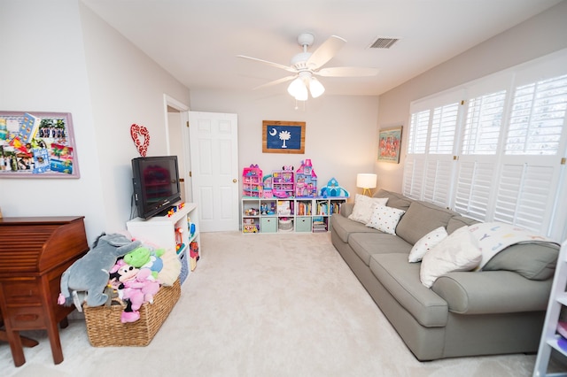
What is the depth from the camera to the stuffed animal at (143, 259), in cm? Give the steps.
Edge pixels: (125, 255), (160, 271)
Real size across the line of sight ≈ 32.2 cm
Size in the image = √((160 − 125)² + (271 − 255)²) = 38 px
Focal length ≈ 220 px
Distance = focal length × real size ÷ size in the image = 220 × 32.2 ÷ 38 = 186.4 cm
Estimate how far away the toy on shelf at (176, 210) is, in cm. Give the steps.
Edge pixels: (167, 215), (184, 202)
Real size across the line of sight ≈ 25.8 cm
Size in the image = √((184 − 167)² + (215 − 202)²) = 21 px
Distance = focal length × real size ÷ size in the image = 220 × 25.8 ÷ 21 = 270.3 cm
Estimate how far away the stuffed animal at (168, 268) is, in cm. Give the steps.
Edge pixels: (172, 250), (166, 286)
Real size across the line of sight ≈ 32.8 cm
Size in the image = √((172 − 166)² + (286 − 250)²) = 36 px
Distance = focal length × real size ÷ size in the image = 220 × 32.8 ÷ 36 = 200.4 cm
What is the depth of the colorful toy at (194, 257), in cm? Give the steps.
Edge pixels: (192, 241), (194, 270)
Real size across the line of sight ≈ 37.9 cm
Size in the image = √((194 − 192)² + (270 − 241)²) = 29 px
Distance = focal length × real size ÷ size in the image = 220 × 37.9 ÷ 29 = 287.5 cm
